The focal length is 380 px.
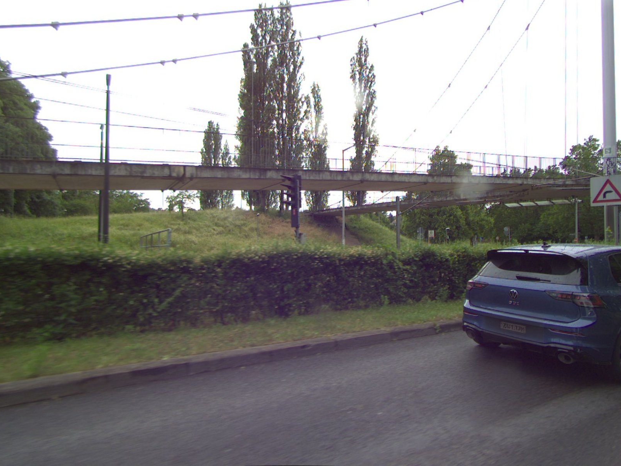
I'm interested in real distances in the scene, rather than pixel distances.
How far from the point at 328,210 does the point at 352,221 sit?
579 cm

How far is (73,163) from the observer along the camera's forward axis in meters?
11.1

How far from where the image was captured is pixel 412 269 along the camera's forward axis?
29.7 feet

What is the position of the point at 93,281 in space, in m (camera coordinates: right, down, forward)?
(-3.32, 0.72, 5.68)

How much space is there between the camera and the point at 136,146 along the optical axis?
1492 cm

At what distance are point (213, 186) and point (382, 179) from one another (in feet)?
25.1

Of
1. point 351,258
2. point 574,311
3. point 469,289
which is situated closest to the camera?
point 574,311

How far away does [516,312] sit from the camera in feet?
12.7

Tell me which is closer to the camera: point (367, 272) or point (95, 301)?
point (95, 301)

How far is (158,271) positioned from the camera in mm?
5997

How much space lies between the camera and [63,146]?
1112 cm

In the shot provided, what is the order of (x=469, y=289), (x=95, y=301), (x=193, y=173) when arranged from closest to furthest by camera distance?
1. (x=469, y=289)
2. (x=95, y=301)
3. (x=193, y=173)

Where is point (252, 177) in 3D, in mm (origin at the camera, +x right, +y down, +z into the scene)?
(-2209, -1999, 14334)

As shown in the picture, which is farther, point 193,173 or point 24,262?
point 193,173

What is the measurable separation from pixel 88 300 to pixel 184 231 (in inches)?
1442

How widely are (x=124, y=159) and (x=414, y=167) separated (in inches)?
499

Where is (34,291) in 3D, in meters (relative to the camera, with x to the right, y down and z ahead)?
(-3.75, 0.76, 5.01)

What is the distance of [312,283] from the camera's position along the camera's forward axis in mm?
7710

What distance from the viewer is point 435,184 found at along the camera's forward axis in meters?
21.5

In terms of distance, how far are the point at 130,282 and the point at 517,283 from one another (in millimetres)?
5441

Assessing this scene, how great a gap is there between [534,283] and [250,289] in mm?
4584

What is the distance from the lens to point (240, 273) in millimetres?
6744

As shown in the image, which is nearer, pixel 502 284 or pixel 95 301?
pixel 502 284
